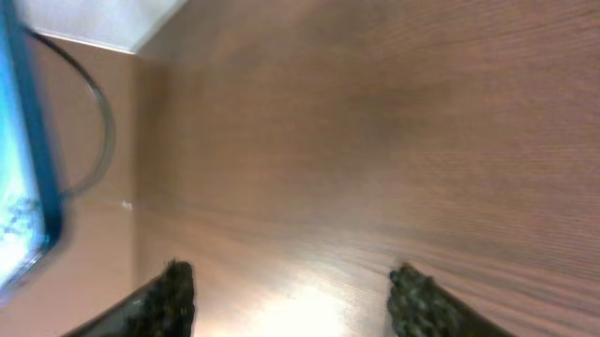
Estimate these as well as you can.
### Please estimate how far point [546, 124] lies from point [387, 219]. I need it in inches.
Approx. 5.1 inches.

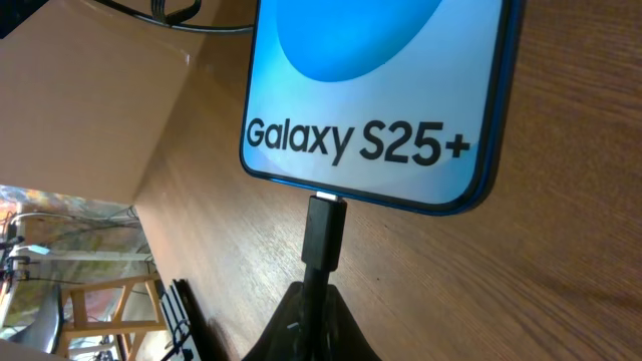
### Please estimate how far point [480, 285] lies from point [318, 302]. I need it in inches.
Approx. 9.3 inches.

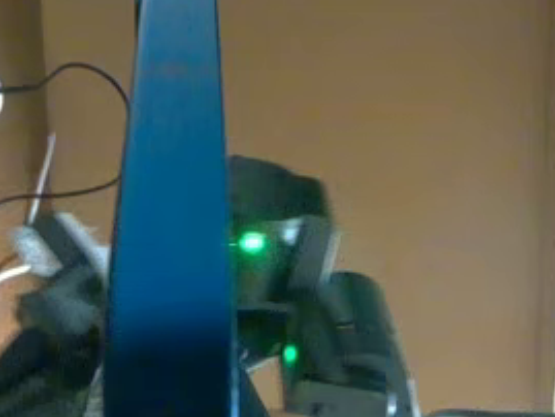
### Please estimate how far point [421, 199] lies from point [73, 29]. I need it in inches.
Approx. 23.6 inches.

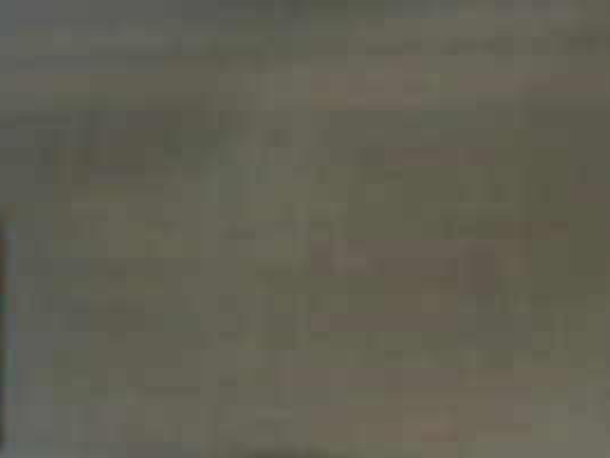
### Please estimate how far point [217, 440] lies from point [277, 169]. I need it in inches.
Approx. 6.9 inches.

